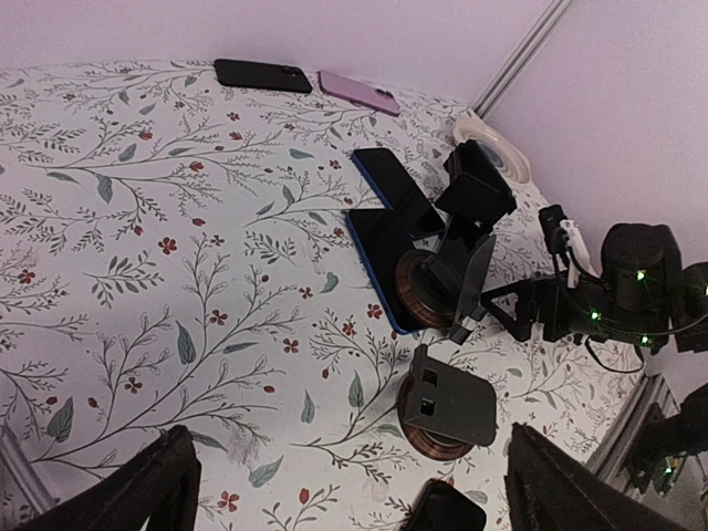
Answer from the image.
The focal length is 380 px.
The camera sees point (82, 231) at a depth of 27 centimetres.
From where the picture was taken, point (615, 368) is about 49 centimetres away.
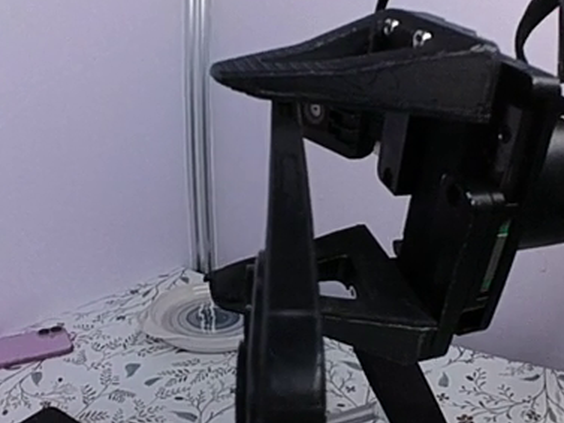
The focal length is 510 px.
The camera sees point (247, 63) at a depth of 14 centimetres.
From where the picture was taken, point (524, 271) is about 60 centimetres away.
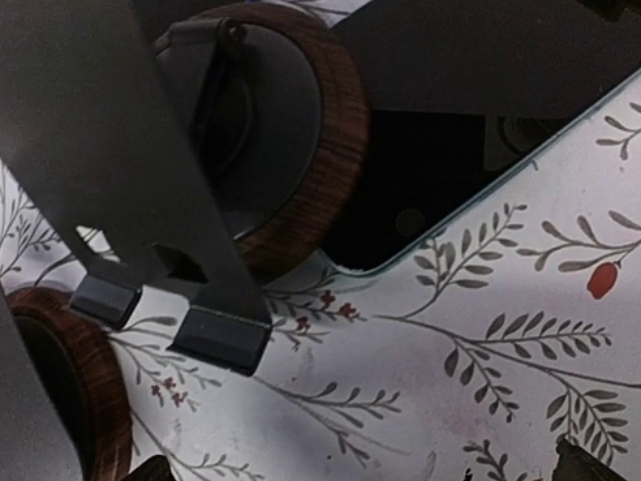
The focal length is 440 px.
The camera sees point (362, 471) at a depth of 11 centimetres.
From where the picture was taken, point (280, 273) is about 12 centimetres away.
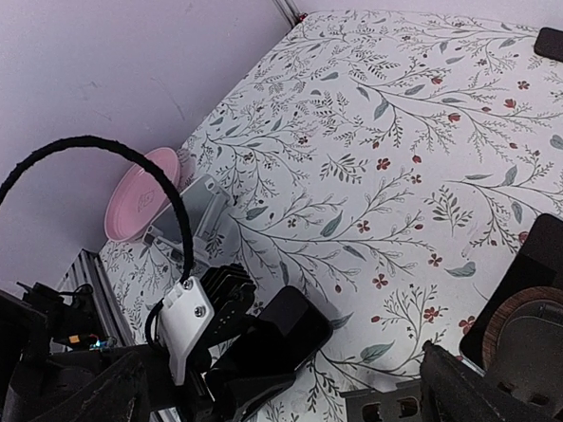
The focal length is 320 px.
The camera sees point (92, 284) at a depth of 53 centimetres.
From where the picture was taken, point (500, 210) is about 25 centimetres away.
